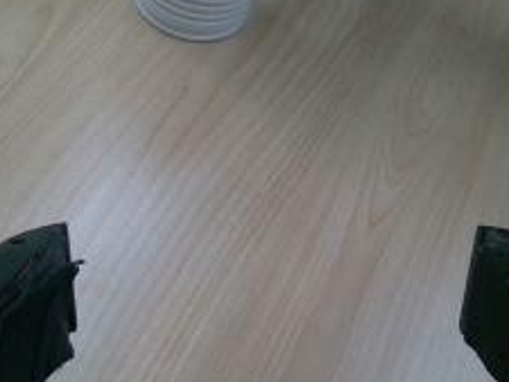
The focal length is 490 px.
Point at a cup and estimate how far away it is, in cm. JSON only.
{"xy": [193, 3], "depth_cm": 27.4}
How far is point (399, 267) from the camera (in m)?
0.260
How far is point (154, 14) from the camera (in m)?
0.287
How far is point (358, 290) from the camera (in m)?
0.249
